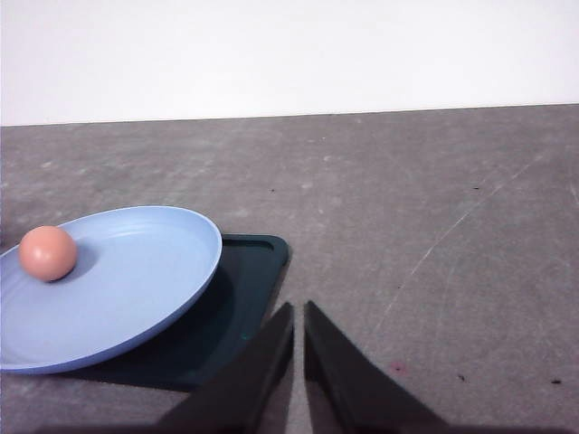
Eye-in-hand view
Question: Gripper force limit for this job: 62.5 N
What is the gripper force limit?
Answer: 62.5 N

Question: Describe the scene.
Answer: A light-blue plate holding a rounded pinkish-brown object sits over a flat black tray on the left of a worn grey-brown surface. The rest of the surface is mostly bare, with a few marks and a pale line, and there is a plain white background behind it. A blurry dark gripper shape pokes in at the bottom.

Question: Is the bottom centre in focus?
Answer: No, the dark shape at the bottom centre is blurry.

Question: What distance separates the pinkish-brown egg at (49,253) from the camera in cm?
Answer: 32.9 centimeters.

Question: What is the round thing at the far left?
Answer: A pinkish-brown, egg-like object

